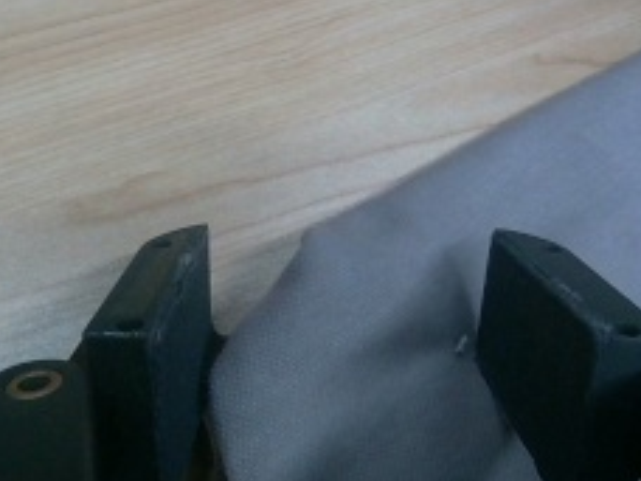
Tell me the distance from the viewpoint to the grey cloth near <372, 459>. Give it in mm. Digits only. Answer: 88
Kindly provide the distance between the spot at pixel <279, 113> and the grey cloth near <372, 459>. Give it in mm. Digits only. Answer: 77
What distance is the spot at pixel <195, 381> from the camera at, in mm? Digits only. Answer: 84
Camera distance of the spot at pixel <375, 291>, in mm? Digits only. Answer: 100
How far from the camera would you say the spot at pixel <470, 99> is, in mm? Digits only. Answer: 147
